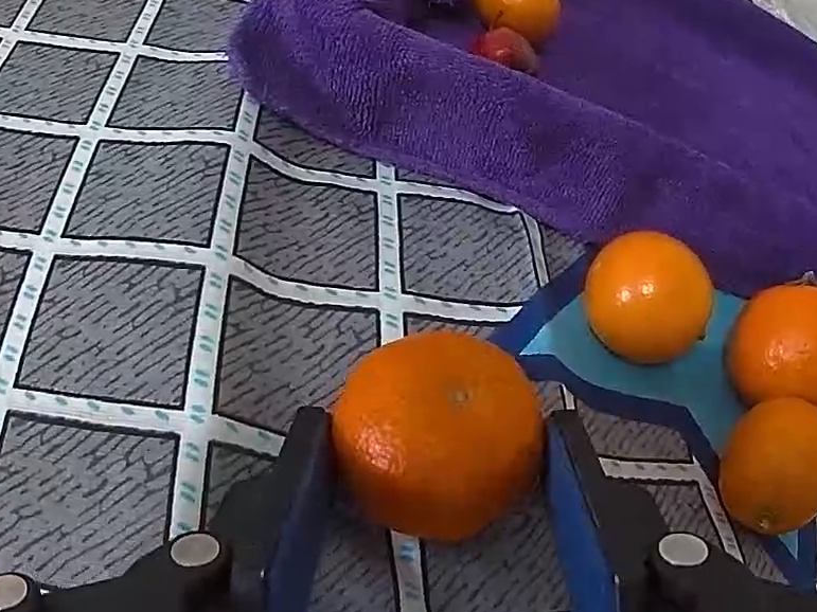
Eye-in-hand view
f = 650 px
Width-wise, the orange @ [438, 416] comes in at 1.5 in.
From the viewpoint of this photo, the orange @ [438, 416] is 4.2 in away.
